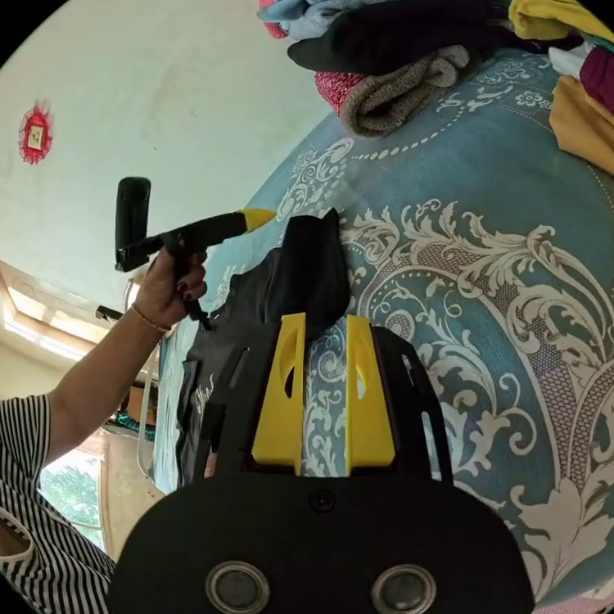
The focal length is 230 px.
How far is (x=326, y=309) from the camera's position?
7.71 inches

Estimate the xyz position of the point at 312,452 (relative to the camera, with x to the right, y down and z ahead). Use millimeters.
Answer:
(3, 113, 158)

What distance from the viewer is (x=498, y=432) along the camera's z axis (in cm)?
7.3

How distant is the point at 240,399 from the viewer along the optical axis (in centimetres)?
7.3

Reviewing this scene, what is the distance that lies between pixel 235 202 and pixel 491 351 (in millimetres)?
735

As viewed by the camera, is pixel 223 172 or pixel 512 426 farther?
pixel 223 172

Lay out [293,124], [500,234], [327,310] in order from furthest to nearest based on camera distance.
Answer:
[293,124] → [327,310] → [500,234]

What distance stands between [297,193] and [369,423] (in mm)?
404

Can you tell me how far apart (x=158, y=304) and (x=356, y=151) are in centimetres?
33.2

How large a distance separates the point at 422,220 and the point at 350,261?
7.5 cm

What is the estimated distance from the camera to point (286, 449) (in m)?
0.059

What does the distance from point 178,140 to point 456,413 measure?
0.769m

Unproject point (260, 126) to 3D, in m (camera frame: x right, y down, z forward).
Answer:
(-0.127, -0.467, 0.488)

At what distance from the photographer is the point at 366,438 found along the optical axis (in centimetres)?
6.0

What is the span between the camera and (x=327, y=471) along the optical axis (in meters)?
0.139

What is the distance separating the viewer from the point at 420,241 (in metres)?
0.152

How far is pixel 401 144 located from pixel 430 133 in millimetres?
38

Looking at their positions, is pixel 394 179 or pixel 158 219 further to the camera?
pixel 158 219

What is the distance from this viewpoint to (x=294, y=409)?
7.1 centimetres

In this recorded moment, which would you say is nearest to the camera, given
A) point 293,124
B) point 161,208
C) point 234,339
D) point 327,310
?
point 327,310

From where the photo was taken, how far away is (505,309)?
0.304ft

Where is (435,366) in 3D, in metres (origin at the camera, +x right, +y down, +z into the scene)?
(0.073, 0.033, 0.114)
